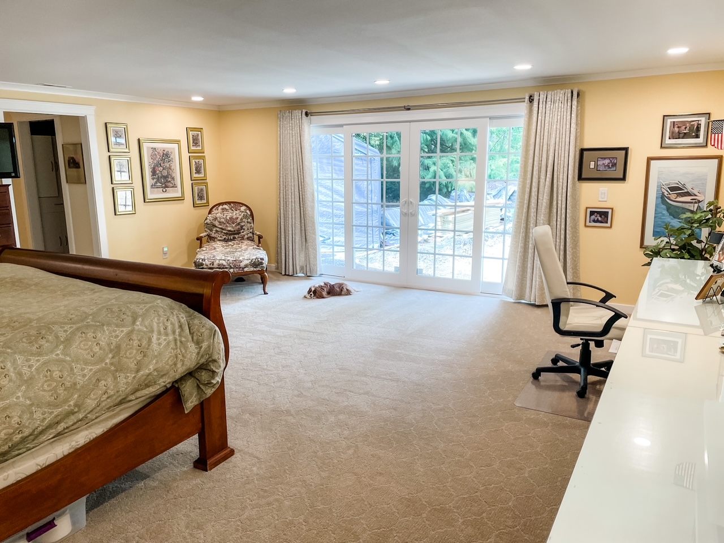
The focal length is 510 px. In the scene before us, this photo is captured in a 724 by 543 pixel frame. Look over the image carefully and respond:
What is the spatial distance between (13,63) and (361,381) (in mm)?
3644

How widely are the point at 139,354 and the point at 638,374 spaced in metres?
1.79

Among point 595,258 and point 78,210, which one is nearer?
point 595,258

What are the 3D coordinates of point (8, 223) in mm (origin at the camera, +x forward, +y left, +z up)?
(4953, 3445, 466)

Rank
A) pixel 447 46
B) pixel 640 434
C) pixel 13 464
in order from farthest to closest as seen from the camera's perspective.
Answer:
pixel 447 46 → pixel 13 464 → pixel 640 434

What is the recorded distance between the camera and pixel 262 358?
393 cm

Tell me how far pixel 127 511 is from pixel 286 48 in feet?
9.84

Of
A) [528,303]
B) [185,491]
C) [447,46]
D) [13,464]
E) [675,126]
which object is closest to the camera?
[13,464]

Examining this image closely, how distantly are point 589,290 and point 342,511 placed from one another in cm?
392

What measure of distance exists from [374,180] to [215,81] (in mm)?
2174

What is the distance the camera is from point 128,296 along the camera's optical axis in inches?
89.1

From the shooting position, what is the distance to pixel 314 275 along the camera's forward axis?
270 inches

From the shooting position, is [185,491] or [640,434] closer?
[640,434]

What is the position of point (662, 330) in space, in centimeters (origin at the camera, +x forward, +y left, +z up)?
(199, -118, -23)

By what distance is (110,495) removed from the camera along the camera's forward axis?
2.28 meters

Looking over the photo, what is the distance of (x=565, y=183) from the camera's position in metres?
5.00

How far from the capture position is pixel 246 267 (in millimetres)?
5938

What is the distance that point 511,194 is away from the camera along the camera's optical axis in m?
5.45

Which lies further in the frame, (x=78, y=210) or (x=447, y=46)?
(x=78, y=210)

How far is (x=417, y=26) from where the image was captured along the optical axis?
10.1ft

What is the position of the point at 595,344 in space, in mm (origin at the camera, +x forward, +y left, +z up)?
(3465, -1596, -500)

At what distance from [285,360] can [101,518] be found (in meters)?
1.87

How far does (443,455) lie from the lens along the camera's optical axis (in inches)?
102
